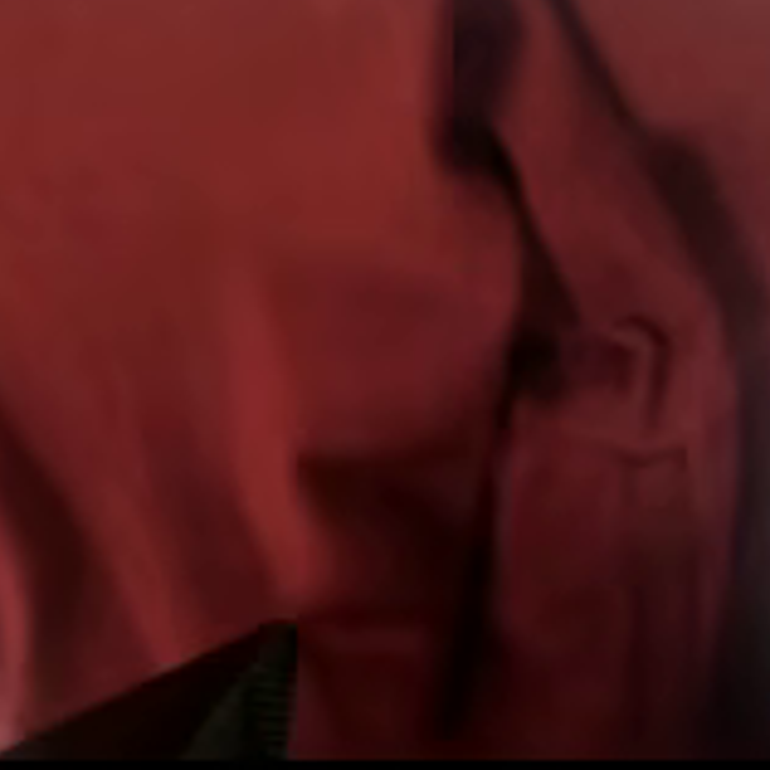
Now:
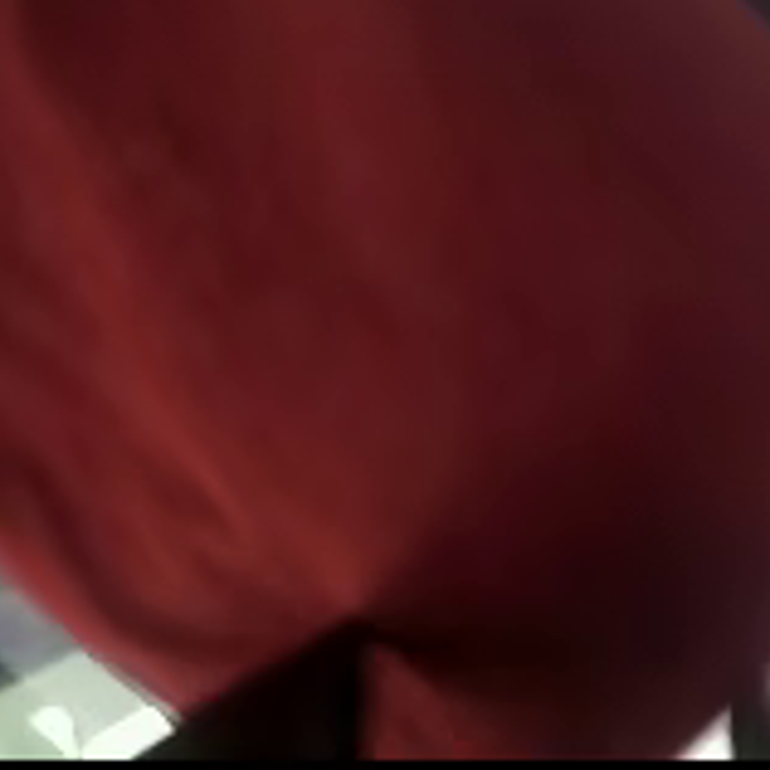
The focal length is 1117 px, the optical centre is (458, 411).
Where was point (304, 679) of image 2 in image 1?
on the gripper
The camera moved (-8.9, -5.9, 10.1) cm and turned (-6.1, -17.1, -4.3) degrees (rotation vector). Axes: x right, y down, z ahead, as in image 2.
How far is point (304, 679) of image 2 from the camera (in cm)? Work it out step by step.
Same point in image 1: it moves with the camera, so can't triangulate
Estimated depth: about 13.8 cm
